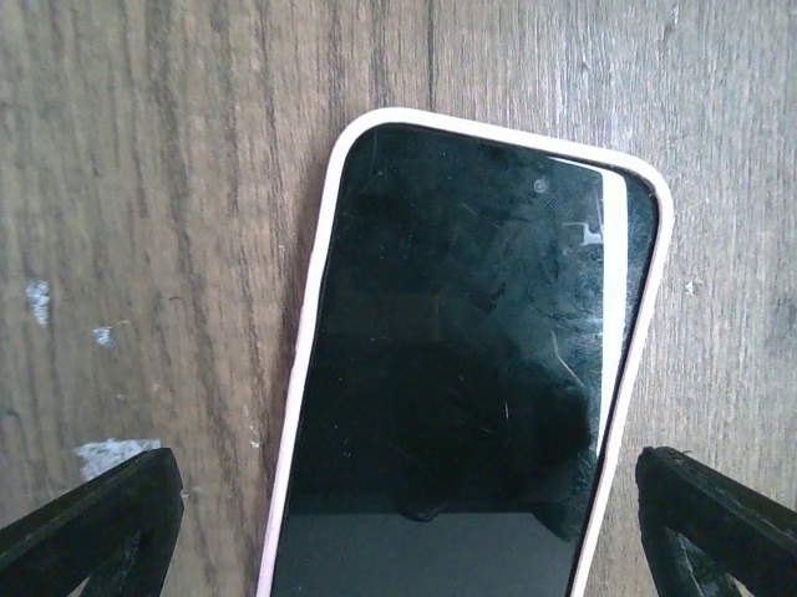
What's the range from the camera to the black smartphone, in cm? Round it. 11cm
